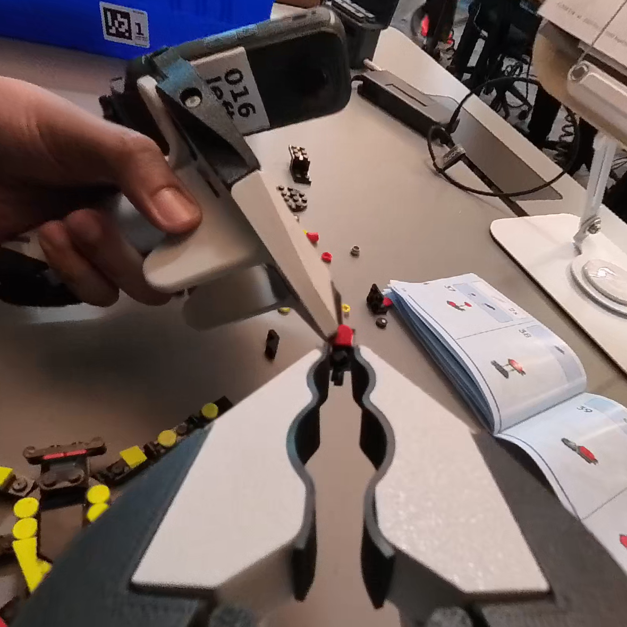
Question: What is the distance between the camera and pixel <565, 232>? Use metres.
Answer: ~0.471 m

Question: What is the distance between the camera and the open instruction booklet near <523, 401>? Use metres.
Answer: ~0.267 m

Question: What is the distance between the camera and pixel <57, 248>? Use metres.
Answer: ~0.197 m

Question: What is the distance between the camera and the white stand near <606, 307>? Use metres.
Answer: ~0.386 m

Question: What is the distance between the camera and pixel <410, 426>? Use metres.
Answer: ~0.091 m

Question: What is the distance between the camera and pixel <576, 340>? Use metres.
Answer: ~0.347 m

